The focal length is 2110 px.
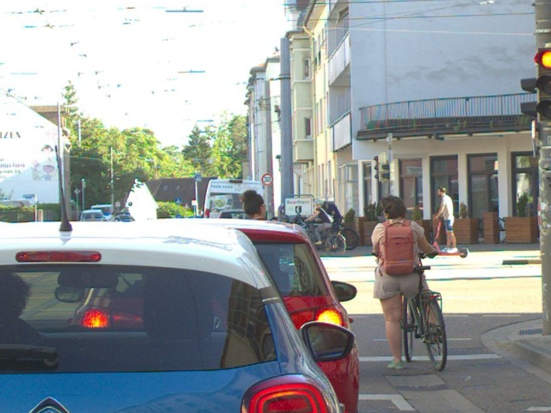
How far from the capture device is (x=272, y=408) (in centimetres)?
583

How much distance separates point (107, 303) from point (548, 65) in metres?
69.1

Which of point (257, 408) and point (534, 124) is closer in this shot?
point (257, 408)

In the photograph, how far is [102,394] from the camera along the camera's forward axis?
18.6 feet

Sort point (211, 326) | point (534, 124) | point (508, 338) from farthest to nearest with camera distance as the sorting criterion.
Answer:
point (534, 124) > point (508, 338) > point (211, 326)

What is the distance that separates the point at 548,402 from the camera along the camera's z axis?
16.7m

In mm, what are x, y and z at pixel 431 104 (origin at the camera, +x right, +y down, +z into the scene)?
(5449, -3535, 73838)

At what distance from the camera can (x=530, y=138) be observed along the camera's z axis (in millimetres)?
70165

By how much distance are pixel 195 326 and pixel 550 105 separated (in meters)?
69.1

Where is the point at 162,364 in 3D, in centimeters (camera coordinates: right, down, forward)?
(-30, 42, 566)

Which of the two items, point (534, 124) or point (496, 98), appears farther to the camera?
point (496, 98)

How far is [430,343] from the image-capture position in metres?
21.3

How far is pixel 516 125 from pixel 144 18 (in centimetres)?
2322

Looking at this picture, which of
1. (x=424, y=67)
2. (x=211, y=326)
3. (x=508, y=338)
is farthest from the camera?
(x=424, y=67)

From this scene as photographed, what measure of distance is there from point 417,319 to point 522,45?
54.5 m

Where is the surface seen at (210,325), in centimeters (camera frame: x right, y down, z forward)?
(-18, 33, 594)

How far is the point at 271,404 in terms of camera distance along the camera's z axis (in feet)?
18.9

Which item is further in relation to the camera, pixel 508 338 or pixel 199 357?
pixel 508 338

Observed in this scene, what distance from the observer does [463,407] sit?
16.9 metres

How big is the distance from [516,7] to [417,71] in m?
4.15

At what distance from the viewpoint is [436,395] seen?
1791 cm

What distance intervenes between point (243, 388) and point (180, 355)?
20cm

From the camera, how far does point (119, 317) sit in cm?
576
